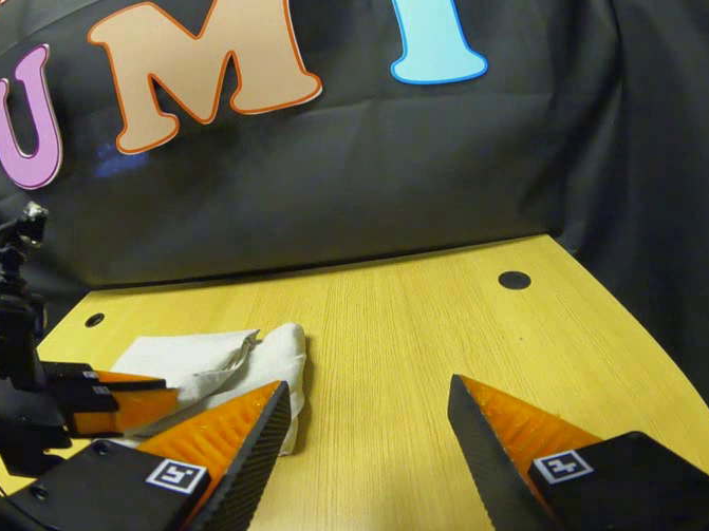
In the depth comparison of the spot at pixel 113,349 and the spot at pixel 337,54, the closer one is the spot at pixel 337,54.
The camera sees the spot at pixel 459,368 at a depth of 412 mm.
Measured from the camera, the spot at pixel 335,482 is 291 mm away.
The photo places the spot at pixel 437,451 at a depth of 309 mm.
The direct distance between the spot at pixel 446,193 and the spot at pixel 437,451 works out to 461 mm.
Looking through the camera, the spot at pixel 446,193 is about 569 mm away.
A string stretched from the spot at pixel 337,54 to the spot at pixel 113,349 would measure 728 mm.
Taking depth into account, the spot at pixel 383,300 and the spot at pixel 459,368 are 205 mm apart.
